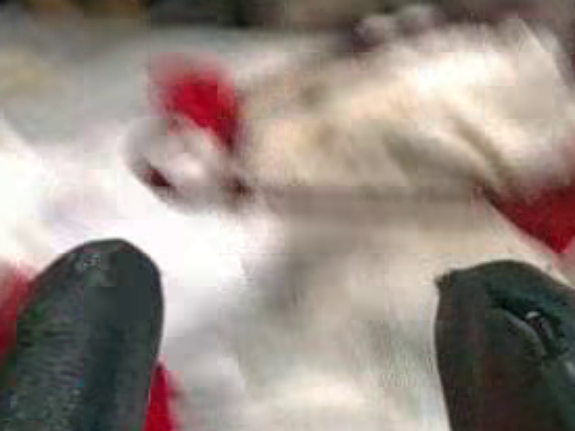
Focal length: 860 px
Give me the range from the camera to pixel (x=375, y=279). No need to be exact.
Depth: 0.49 m.
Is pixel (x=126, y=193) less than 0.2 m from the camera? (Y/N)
N
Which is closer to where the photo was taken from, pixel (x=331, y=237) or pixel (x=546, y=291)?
Looks like pixel (x=546, y=291).
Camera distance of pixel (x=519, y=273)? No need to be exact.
Estimated at 0.09 m.
